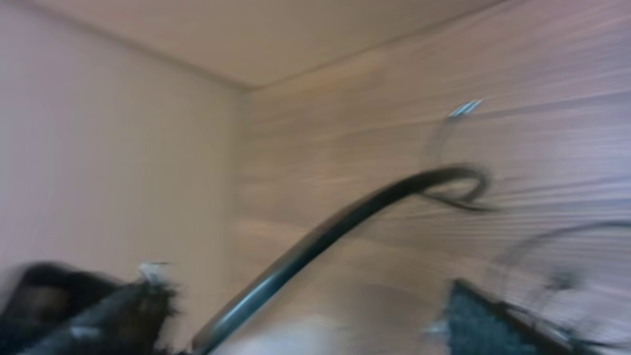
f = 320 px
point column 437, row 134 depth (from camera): 49.7 cm
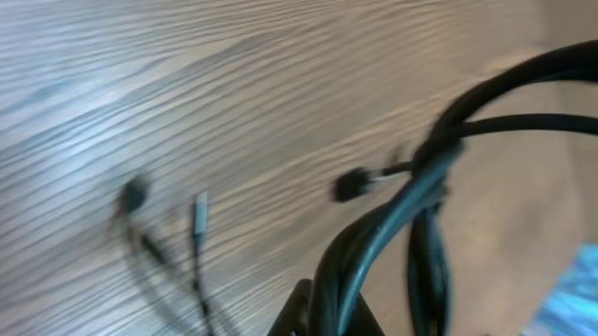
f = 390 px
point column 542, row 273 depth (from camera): 65.6 cm
